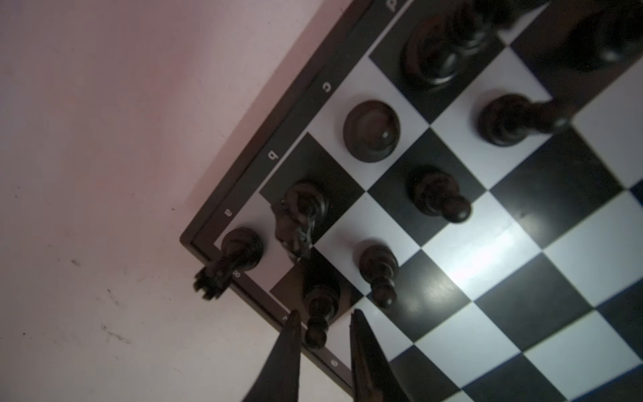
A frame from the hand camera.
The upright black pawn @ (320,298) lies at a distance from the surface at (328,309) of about 0.5 cm.
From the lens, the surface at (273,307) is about 10.9 cm away.
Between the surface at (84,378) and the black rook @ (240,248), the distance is 18.8 cm.
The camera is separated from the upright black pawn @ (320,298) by 9.4 cm.
